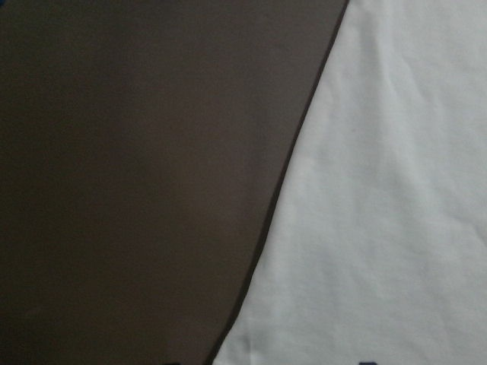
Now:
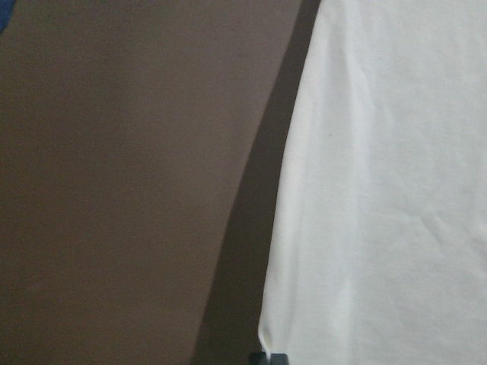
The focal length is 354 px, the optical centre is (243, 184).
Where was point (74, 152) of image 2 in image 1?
[73, 151]
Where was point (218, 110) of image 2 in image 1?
[265, 107]
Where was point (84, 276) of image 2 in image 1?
[77, 316]
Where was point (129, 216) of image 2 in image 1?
[141, 239]
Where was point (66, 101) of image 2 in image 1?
[67, 83]
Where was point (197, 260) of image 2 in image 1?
[226, 302]
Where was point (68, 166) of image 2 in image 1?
[64, 169]
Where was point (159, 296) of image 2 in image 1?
[174, 348]
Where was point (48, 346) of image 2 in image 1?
out of view
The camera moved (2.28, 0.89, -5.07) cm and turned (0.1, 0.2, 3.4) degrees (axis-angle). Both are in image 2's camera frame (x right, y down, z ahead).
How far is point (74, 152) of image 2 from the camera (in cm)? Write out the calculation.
Match in image 1: (73, 151)
Lens distortion: small
Corrected for the turn = (73, 151) rotated by (-0.1, -0.2, -3.4) degrees = (70, 162)
Parallax in y = 162 − 152 = 10 px
Pixels from centre = 162 − 184 = -22 px
Depth = (focal length × move down − pixels from centre × move ahead) / parallax = (354 × 0.89 − (-22) × (-5.07)) / 10 = (315.06 − 111.54) / 10 = 203.52 / 10 = 20.4 cm
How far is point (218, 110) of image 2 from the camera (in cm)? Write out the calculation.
Match in image 1: (265, 107)
Lens distortion: small
Corrected for the turn = (265, 107) rotated by (-0.1, -0.2, -3.4) degrees = (259, 107)
Parallax in x = 259 − 218 = 41 px
Pixels from centre = 259 − 243 = 16 px
Depth = (focal length × move right − pixels from centre × move ahead) / parallax = (354 × 2.28 − 16 × (-5.07)) / 41 = (807.12 − (-81.12)) / 41 = 888.24 / 41 = 21.7 cm
